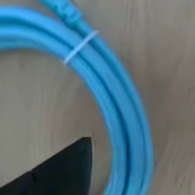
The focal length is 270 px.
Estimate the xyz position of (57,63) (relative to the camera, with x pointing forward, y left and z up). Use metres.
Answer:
(0.145, 0.020, 0.018)

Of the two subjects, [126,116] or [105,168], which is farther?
[105,168]

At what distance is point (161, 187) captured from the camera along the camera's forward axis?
14.6 centimetres

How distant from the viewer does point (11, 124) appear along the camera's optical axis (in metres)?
0.152

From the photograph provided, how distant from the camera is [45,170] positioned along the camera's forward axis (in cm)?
7.7

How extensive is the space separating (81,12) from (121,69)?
0.039 m

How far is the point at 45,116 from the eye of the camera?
5.87 inches

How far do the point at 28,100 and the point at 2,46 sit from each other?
31 millimetres

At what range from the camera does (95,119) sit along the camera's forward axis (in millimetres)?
146

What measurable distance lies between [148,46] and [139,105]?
1.34 inches

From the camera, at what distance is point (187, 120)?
140mm

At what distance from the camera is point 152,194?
14.8 cm

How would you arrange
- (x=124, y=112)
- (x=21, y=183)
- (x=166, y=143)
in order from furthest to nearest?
(x=166, y=143) > (x=124, y=112) > (x=21, y=183)

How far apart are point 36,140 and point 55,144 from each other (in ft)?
0.033

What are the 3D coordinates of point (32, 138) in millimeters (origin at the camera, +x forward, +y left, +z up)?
(151, 35, -22)

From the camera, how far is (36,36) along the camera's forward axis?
4.82 inches

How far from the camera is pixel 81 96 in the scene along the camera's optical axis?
0.145 meters

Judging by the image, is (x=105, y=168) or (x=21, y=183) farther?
(x=105, y=168)

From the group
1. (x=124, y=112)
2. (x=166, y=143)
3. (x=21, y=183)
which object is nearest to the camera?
(x=21, y=183)

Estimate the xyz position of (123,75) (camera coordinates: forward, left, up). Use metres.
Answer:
(0.123, -0.012, 0.010)

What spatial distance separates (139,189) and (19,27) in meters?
0.093

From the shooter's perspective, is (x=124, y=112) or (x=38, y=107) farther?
(x=38, y=107)

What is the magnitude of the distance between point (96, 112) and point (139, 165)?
38 mm
